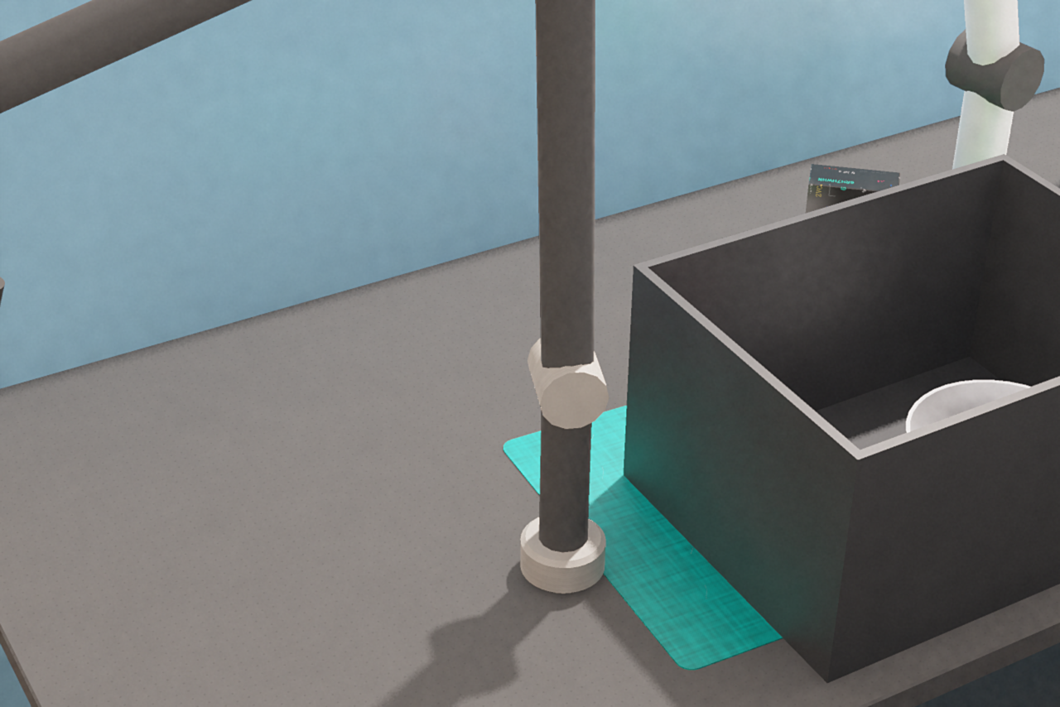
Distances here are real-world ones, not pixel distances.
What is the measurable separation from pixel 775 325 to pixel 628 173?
425 mm

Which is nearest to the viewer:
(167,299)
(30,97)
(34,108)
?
(30,97)

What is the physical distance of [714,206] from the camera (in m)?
2.101

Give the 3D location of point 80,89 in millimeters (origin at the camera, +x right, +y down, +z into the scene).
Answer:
(-397, -233, 1690)

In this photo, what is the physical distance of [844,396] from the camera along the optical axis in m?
1.792

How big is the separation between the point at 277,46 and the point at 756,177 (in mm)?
629

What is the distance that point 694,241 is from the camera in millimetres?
2040

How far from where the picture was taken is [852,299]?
5.667ft

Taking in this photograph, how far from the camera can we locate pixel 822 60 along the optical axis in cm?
212.7

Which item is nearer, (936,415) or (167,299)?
(936,415)

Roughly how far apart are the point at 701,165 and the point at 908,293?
1.362 feet

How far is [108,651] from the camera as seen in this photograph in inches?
59.53

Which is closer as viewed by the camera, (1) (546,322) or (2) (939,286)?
(1) (546,322)

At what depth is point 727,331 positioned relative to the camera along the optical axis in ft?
5.463

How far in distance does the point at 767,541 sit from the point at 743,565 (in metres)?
0.053

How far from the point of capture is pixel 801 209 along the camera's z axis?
209.9 centimetres

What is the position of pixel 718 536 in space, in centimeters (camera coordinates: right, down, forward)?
(15.6, 15.2, 158.0)

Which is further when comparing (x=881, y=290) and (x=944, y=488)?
(x=881, y=290)

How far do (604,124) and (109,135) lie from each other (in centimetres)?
54.3

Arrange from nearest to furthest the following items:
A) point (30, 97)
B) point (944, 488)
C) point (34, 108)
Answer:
point (30, 97) < point (944, 488) < point (34, 108)

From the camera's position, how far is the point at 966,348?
6.066 feet

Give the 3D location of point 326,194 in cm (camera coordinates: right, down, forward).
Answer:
(-20.0, -15.7, 188.0)

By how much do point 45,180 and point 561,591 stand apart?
59.8cm
